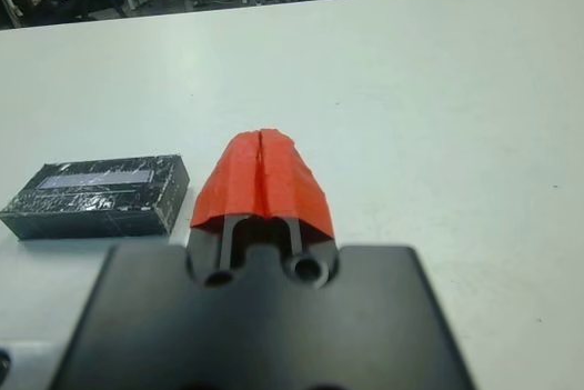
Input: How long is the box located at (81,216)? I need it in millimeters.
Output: about 118 mm
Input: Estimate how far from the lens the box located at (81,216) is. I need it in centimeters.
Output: about 21.3 cm
